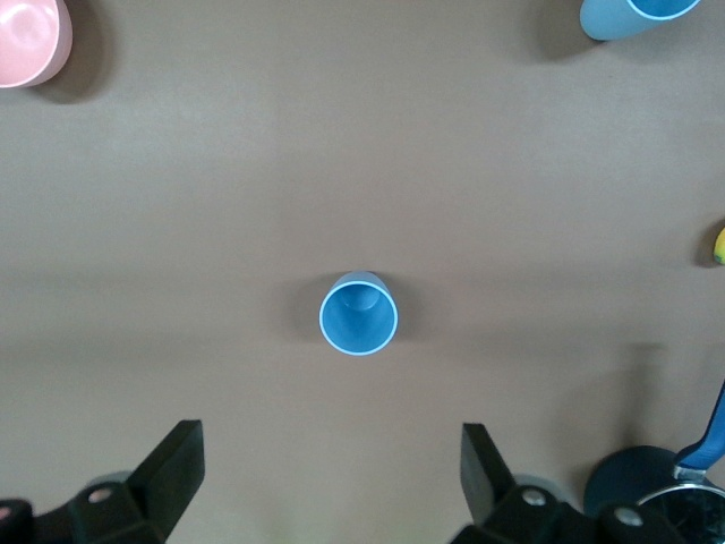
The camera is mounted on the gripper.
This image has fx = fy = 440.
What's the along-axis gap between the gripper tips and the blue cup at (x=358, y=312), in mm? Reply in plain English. The gripper's remaining advance to be level with the blue cup at (x=358, y=312) is 374 mm.
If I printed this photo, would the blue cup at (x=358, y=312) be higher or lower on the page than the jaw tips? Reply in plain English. The blue cup at (x=358, y=312) is higher in the photo.
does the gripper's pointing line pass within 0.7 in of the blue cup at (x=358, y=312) No
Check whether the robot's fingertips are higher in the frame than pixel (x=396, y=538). Yes.
